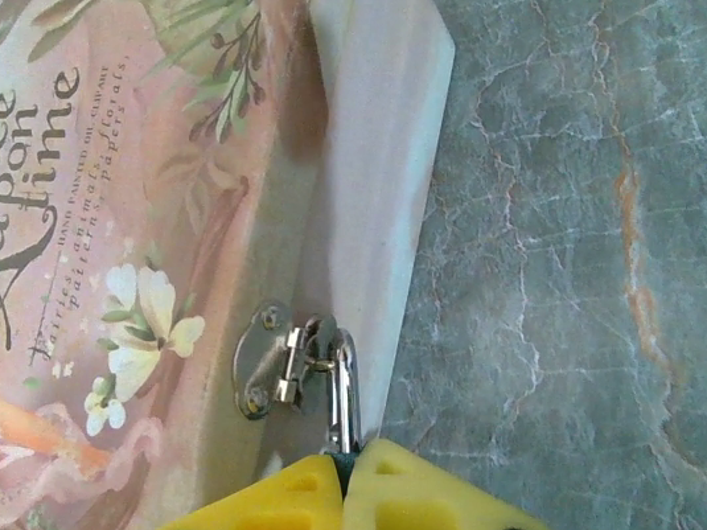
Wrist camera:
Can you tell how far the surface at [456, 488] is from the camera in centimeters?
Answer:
7.1
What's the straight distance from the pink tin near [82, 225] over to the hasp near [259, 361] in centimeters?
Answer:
5.6
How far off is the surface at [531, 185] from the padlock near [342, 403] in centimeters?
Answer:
9.7
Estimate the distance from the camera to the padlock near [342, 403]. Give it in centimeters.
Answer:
9.9
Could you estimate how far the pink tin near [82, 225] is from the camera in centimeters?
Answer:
11.9
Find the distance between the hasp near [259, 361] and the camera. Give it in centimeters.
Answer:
10.0
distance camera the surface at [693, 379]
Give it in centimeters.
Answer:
13.1
